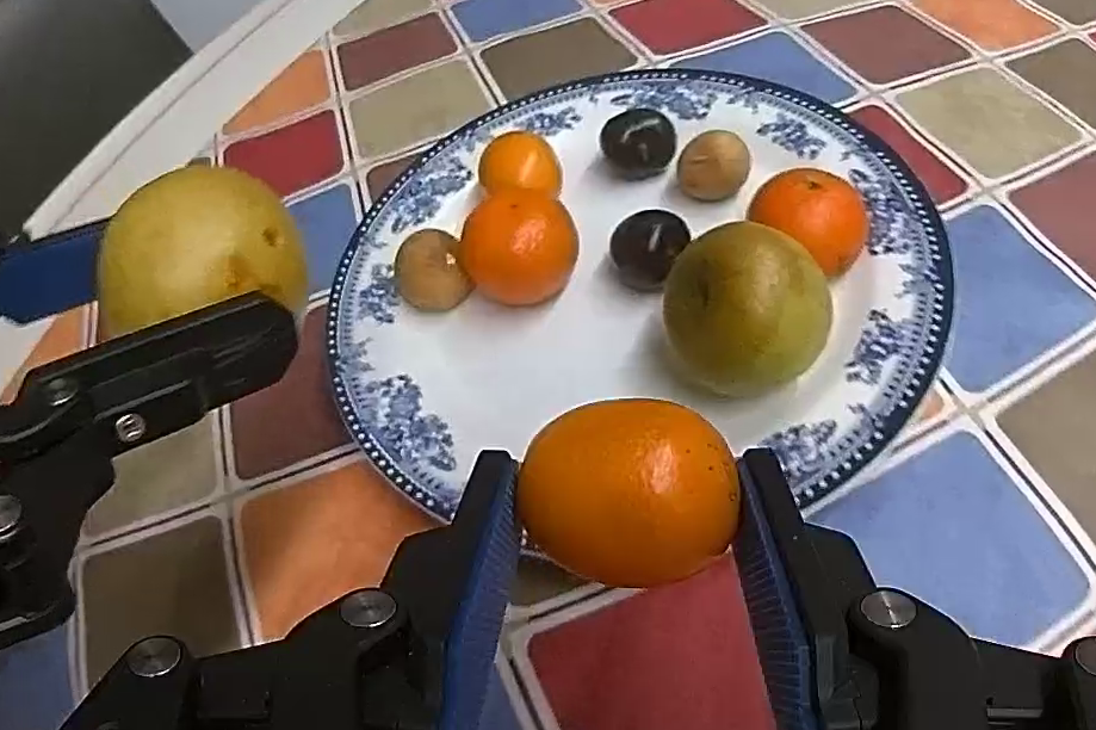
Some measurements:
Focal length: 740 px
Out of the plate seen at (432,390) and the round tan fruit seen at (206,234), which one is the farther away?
The plate is further.
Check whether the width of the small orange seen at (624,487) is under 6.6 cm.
yes
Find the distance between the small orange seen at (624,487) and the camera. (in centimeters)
10.2 cm, roughly.
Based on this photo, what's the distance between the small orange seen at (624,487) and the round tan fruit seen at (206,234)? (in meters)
Estimated: 0.091 m.
